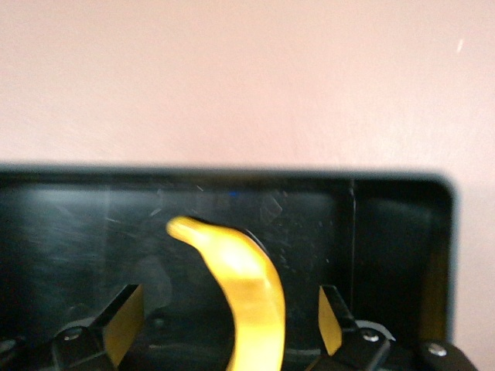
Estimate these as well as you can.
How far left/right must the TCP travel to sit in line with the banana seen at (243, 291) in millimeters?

right by 6

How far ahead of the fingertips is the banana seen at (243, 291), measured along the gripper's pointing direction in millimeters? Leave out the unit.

30

